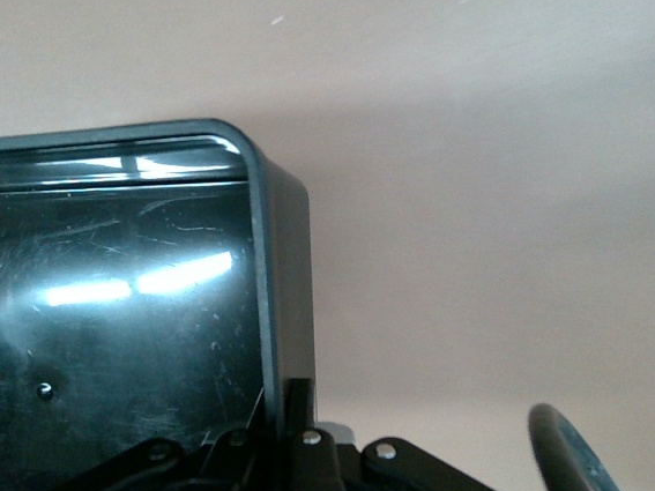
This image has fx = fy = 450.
Which of the spot at pixel column 579, row 328 and the spot at pixel column 590, row 27 is at the front, depth-wise?
the spot at pixel column 590, row 27
Now find how far the spot at pixel column 352, row 180 is from the spot at pixel column 451, row 83. Use inches.
4 inches
Estimate the camera's range to the spot at pixel column 451, row 83. Use inches.
13 inches
